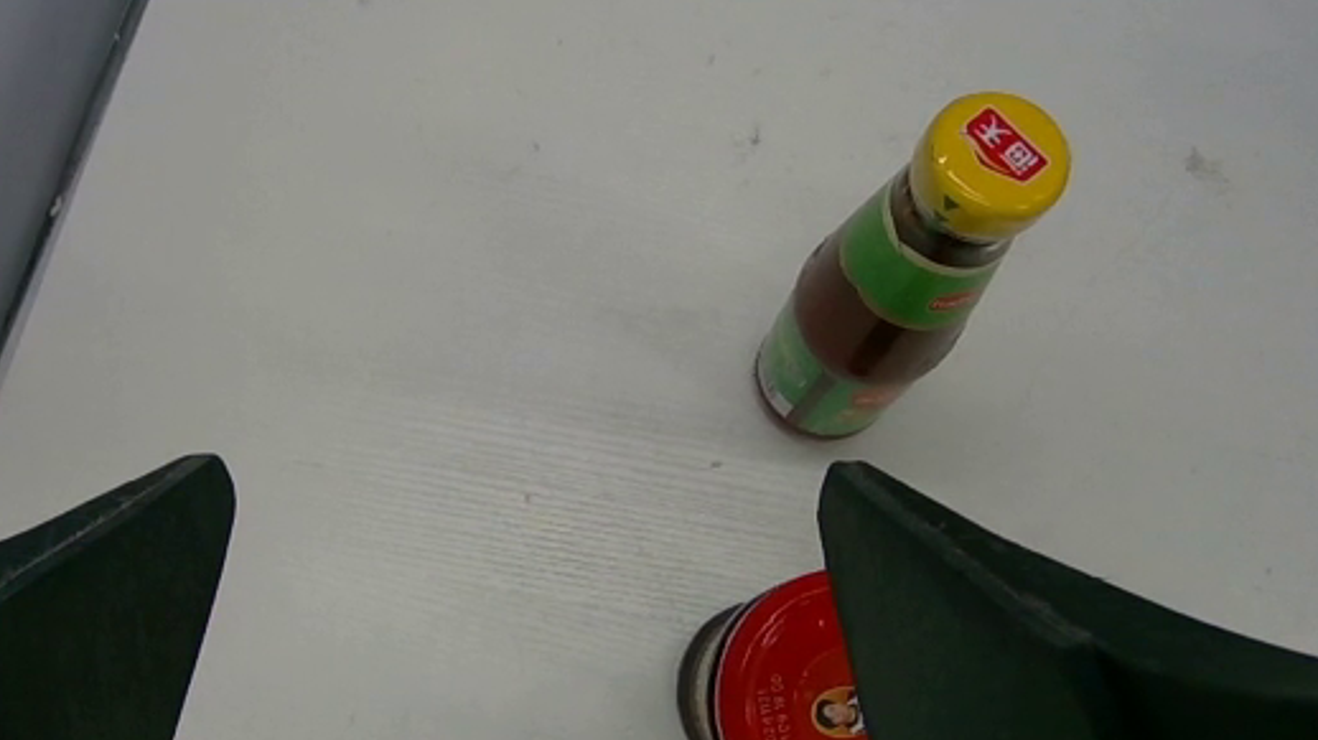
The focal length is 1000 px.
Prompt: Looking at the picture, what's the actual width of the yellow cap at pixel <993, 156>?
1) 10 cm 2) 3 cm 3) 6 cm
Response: 2)

